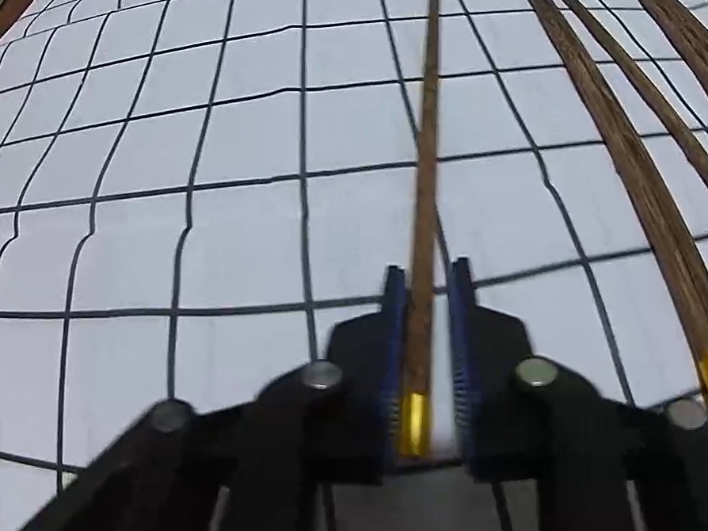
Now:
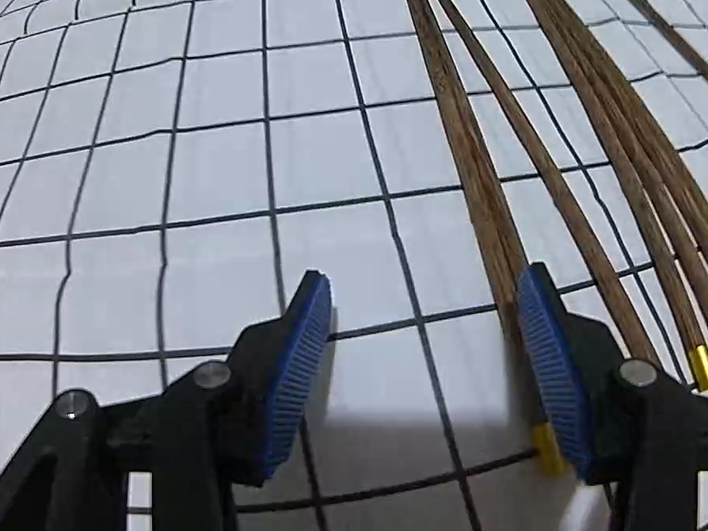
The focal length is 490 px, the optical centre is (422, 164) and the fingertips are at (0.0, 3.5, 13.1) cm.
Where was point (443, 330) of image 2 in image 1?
[606, 271]
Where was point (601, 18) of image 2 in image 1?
[696, 3]
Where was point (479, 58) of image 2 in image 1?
[597, 32]
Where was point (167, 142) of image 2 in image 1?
[297, 99]
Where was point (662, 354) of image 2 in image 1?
out of view
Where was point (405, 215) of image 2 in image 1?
[554, 166]
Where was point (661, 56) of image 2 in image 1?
out of view
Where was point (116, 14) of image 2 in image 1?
out of view
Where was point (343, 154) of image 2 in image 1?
[483, 111]
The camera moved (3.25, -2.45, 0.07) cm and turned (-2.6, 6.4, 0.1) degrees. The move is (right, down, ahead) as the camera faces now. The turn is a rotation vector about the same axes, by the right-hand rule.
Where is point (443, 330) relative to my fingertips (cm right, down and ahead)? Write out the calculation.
Match in image 1: (606, 271)
Lens distortion: too large to triangulate
Depth by eye ≈ 14.0 cm
Right of the camera ≈ 0.6 cm
Down from the camera ≈ 5.0 cm
Offset = (right, down, depth) - fingertips = (0.6, 5.0, 14.0) - (0.0, 3.5, 13.1) = (0.6, 1.5, 0.9) cm
Between the fingers? maybe
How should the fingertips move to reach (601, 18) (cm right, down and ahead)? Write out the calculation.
Match in image 1: (696, 3)
Lens distortion: too large to triangulate
Depth by eye ≈ 26.0 cm
Right of the camera ≈ 10.3 cm
Down from the camera ≈ -8.4 cm
Offset = (right, down, depth) - fingertips = (10.3, -8.4, 26.0) - (0.0, 3.5, 13.1) = (10.3, -11.9, 12.9) cm
Between the fingers? no
